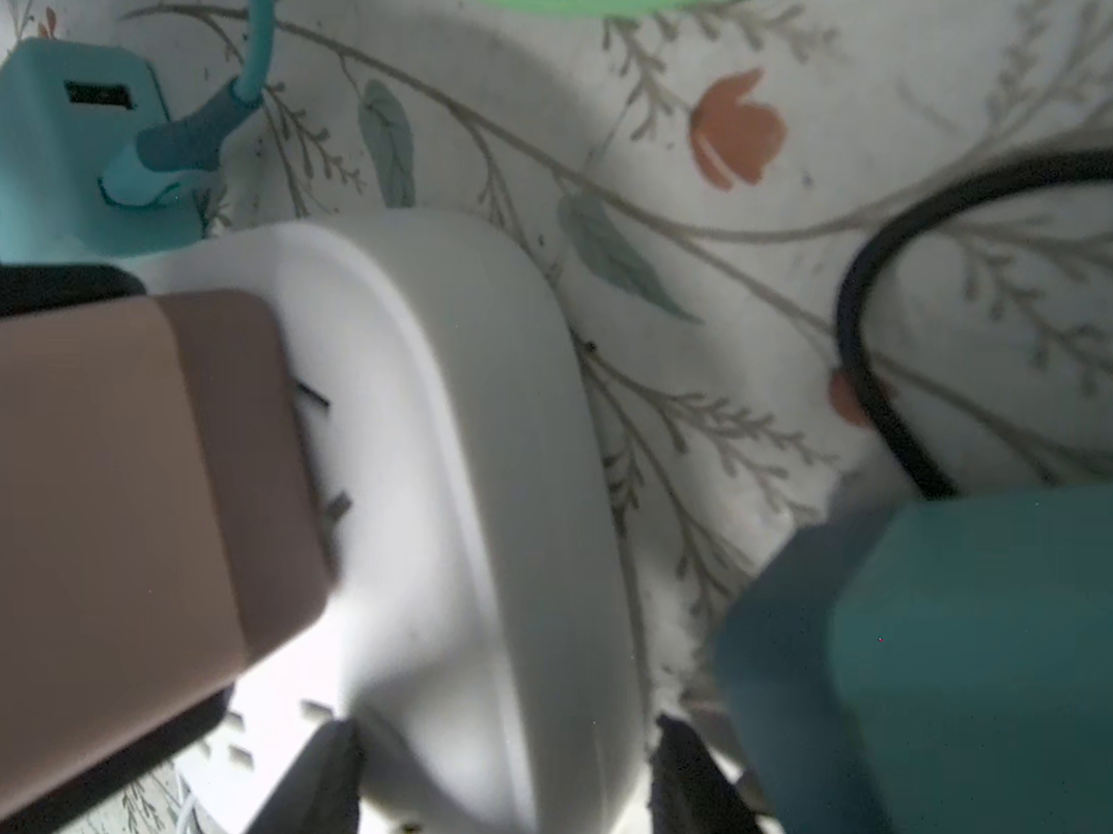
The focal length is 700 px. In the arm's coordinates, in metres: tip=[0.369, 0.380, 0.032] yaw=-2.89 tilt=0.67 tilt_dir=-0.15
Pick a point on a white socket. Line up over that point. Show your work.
White socket: at (475, 455)
Spot straight below the gripper: (501, 758)
Gap right in the image ≈ 0.002 m
Gap up in the image ≈ 0.043 m
Image right, in the arm's axes = (cos(yaw), sin(yaw)) = (cos(-2.89), sin(-2.89)) = (-0.969, -0.249)
Image up, in the arm's axes = (-sin(yaw), cos(yaw)) = (0.249, -0.969)
Move = gap right × image right + gap up × image up = 0.002 × (-0.969, -0.249) + 0.043 × (0.249, -0.969) = (0.009, -0.042) m
Target = tip + move = (0.369, 0.380) + (0.009, -0.042) = (0.378, 0.338) m
Length of the move = √(0.009² + (-0.042)²) = 0.043 m
Lined up already (within 0.02 m)? 0.043 ≥ 0.02, so no
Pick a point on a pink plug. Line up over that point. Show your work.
Pink plug: at (11, 550)
Spot straight below the gripper: (501, 758)
Gap right in the image ≈ -0.019 m
Gap up in the image ≈ 0.041 m
Image right, in the arm's axes = (cos(yaw), sin(yaw)) = (cos(-2.89), sin(-2.89)) = (-0.969, -0.249)
Image up, in the arm's axes = (-sin(yaw), cos(yaw)) = (0.249, -0.969)
Move = gap right × image right + gap up × image up = -0.019 × (-0.969, -0.249) + 0.041 × (0.249, -0.969) = (0.029, -0.035) m
Target = tip + move = (0.369, 0.380) + (0.029, -0.035) = (0.398, 0.345) m
Length of the move = √(0.029² + (-0.035)²) = 0.045 m
Lined up already (within 0.02 m)? 0.045 ≥ 0.02, so no
